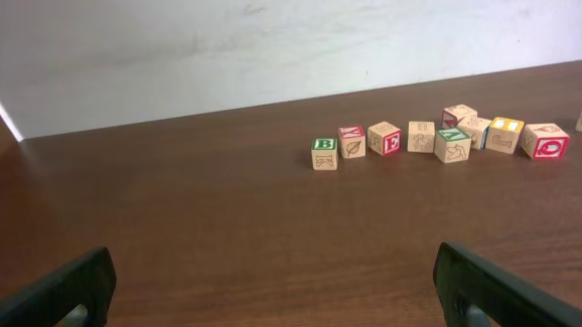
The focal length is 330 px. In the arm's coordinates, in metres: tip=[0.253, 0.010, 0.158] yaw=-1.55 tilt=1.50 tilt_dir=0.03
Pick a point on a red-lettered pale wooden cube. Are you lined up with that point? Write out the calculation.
Red-lettered pale wooden cube: at (545, 139)
Spot straight below the gripper: below the image
Gap right in the image ≈ 0.279 m
Gap up in the image ≈ 0.249 m
Image right, in the arm's axes = (cos(yaw), sin(yaw)) = (cos(-1.55), sin(-1.55)) = (0.021, -1.000)
Image up, in the arm's axes = (-sin(yaw), cos(yaw)) = (1.000, 0.021)
Move = gap right · image right + gap up · image up = 0.279 · (0.021, -1.000) + 0.249 · (1.000, 0.021) = (0.255, -0.274) m
New position = tip + move = (0.253, 0.010) + (0.255, -0.274) = (0.508, -0.264) m
Distance to move = √(0.255² + (-0.274)²) = 0.374 m
Lined up (within 0.02 m)? 0.374 ≥ 0.02, so no
